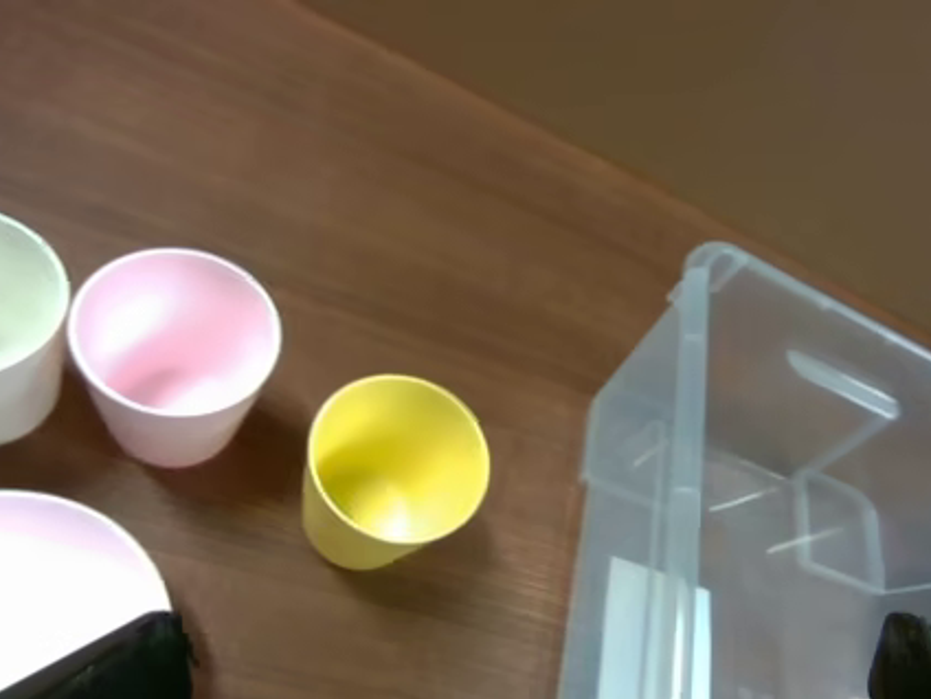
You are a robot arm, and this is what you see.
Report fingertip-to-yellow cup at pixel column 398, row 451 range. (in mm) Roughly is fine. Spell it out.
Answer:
Two hundred sixty-eight millimetres.
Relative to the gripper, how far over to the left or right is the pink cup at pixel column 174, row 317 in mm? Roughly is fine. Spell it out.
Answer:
Left one hundred sixty-four millimetres.
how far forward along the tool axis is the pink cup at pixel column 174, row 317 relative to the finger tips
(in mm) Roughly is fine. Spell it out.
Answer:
Two hundred thirty-four millimetres.
